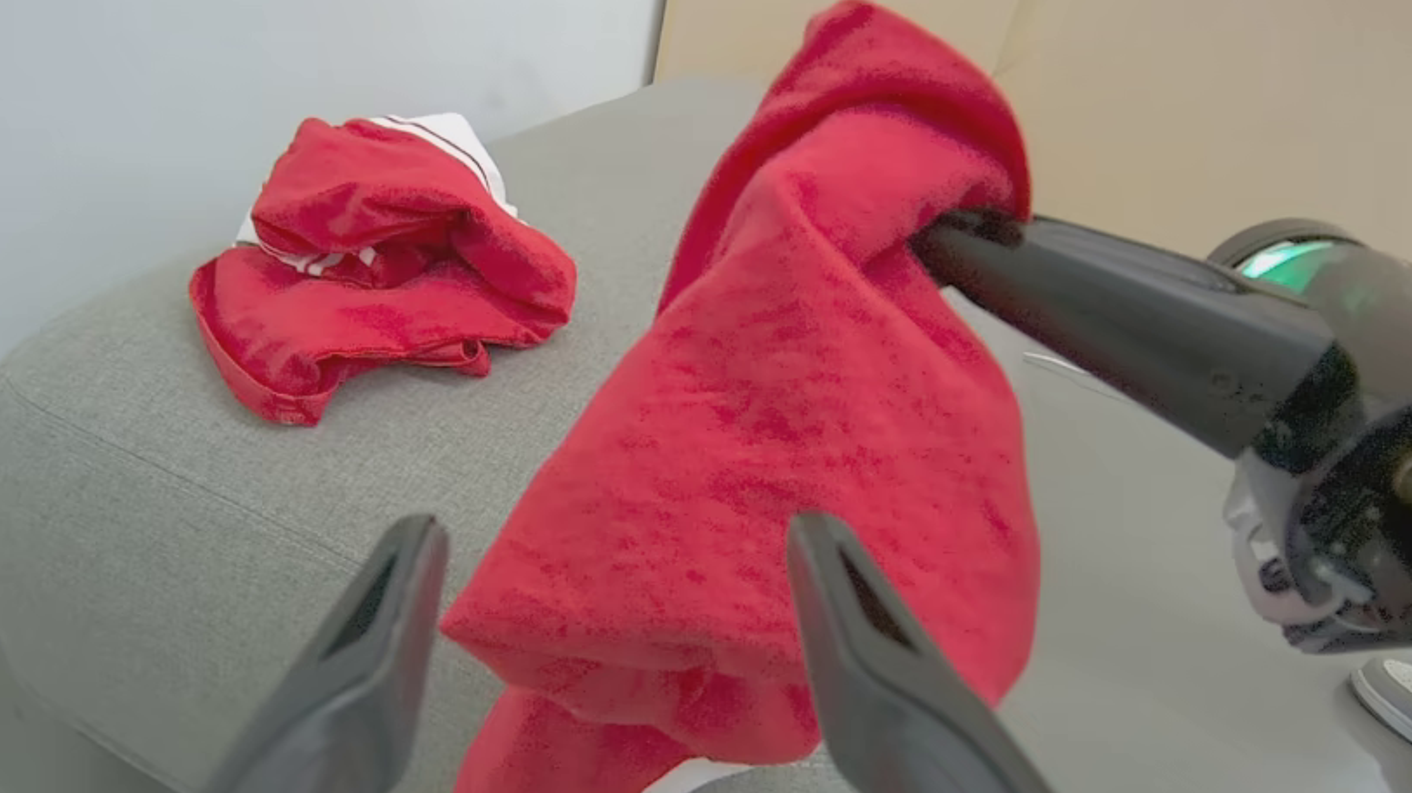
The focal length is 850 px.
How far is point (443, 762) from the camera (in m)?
0.35
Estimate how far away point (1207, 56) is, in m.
1.27
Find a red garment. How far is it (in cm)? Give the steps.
Pixel: (461, 288)
Edge pixels: (256, 412), (479, 174)
Size in the image = sqrt((479 - 256)^2 + (412 - 174)^2) = 326 px
Real size ≈ 16.5 cm
Distance from the camera = focal length * real size / size in the image = 850 * 16.5 / 326 = 43.0 cm
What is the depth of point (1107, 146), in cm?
140.8
